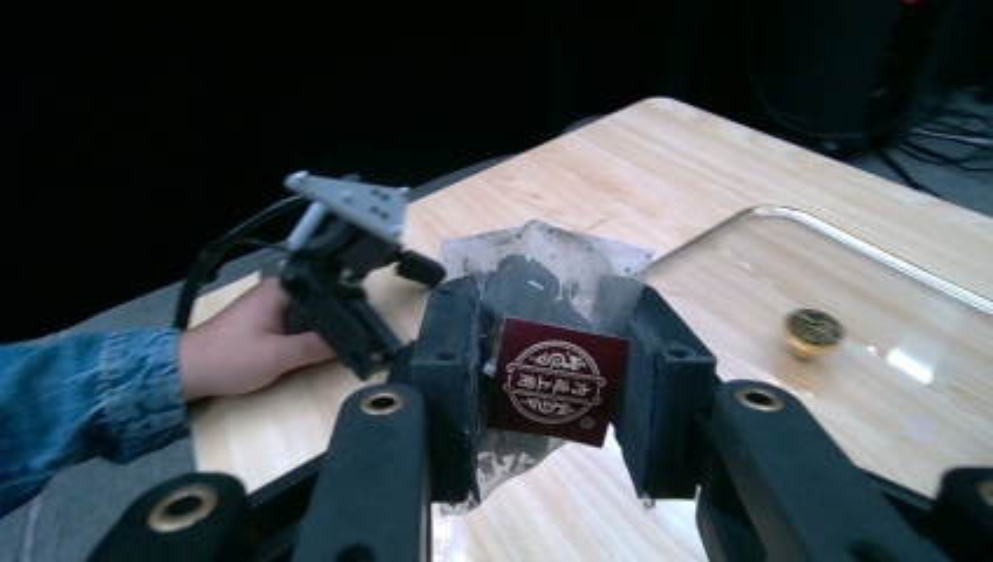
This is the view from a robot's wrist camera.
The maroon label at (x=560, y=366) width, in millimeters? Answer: 21 mm.
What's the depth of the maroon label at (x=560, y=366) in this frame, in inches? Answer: 3.4 in.
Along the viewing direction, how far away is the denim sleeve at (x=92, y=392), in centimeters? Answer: 31.5 cm.
